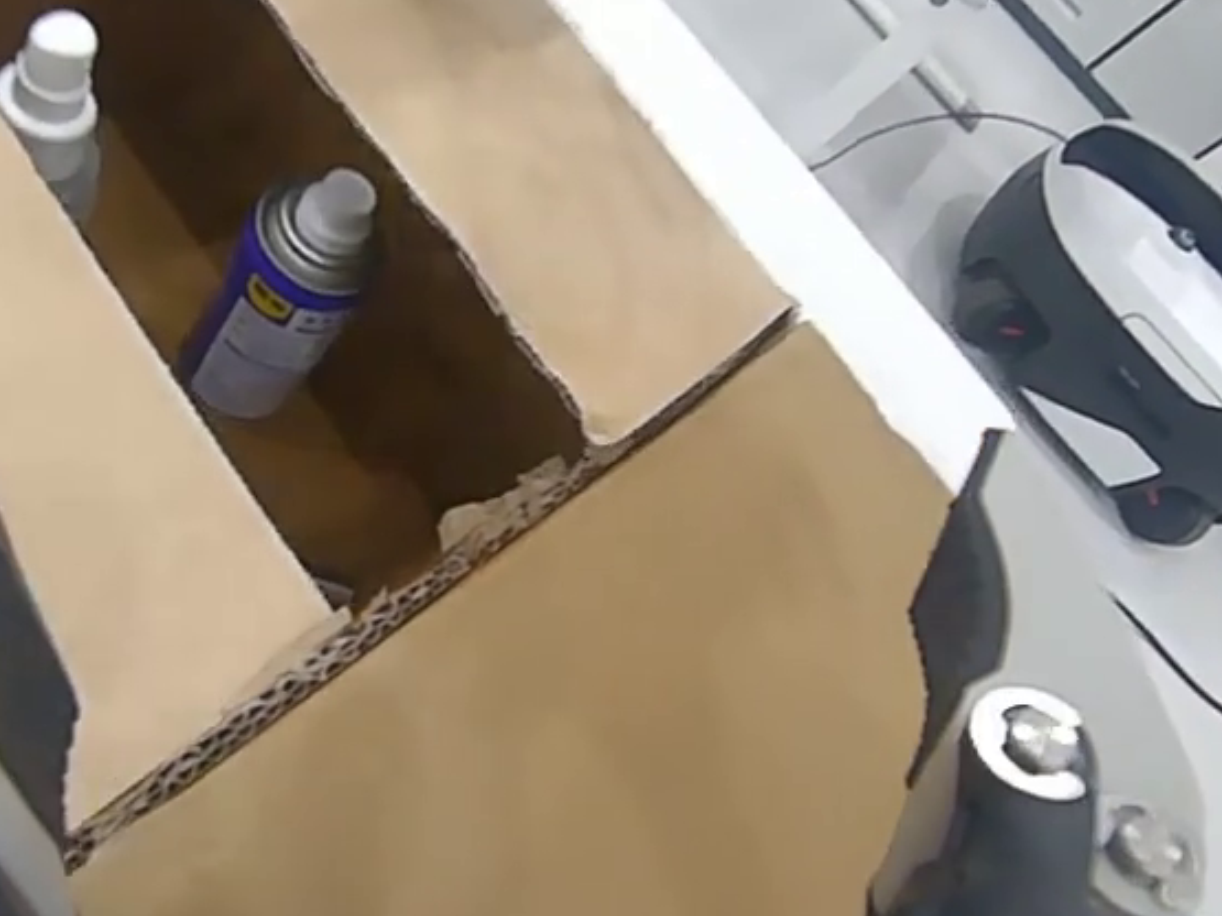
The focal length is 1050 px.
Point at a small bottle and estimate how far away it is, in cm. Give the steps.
Position in the image: (302, 258)
Endpoints: (232, 264), (344, 320)
Size in the image = sqrt((344 - 232)**2 + (320 - 264)**2) = 125 px
True size ~ 3.9 cm
Depth = focal length * true size / size in the image = 1050 * 3.9 / 125 = 32.8 cm
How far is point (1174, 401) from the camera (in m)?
1.606
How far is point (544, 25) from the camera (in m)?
0.318
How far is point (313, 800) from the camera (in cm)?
18.6
